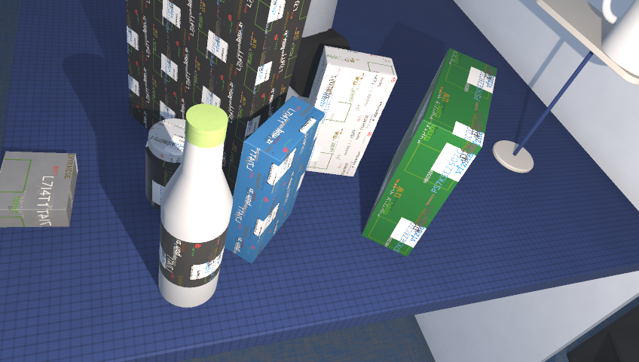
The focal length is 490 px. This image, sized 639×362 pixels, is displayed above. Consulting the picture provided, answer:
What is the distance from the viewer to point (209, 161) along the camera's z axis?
0.37 metres

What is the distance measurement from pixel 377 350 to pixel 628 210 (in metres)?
0.77

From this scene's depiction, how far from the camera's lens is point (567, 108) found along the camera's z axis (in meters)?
0.92

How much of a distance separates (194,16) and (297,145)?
16.7cm

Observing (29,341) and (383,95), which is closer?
(29,341)

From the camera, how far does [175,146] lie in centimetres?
50.6

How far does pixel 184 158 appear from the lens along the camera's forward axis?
0.37 meters

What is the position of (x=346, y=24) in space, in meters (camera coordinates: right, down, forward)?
(0.054, -0.316, 0.983)

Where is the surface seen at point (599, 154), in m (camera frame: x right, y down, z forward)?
(0.499, -0.048, 0.868)

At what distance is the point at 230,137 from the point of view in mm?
541

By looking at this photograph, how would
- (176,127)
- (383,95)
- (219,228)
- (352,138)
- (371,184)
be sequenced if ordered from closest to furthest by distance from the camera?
(219,228), (176,127), (383,95), (352,138), (371,184)

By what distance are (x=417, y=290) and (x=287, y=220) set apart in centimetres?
18.0

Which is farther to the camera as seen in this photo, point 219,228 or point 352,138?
point 352,138

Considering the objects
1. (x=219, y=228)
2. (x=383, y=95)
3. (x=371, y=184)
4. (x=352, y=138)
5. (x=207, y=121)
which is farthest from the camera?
(x=371, y=184)

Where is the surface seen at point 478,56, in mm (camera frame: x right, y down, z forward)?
(338, -266, 1037)

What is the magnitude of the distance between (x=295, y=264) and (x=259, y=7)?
28.6 cm

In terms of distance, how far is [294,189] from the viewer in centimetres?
55.5

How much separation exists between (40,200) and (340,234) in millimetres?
336

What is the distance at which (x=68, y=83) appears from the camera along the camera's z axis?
2.201 ft

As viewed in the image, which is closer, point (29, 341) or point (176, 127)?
point (29, 341)

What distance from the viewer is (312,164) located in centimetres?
66.4

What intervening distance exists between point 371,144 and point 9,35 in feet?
5.64

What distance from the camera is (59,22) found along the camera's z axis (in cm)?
75.5
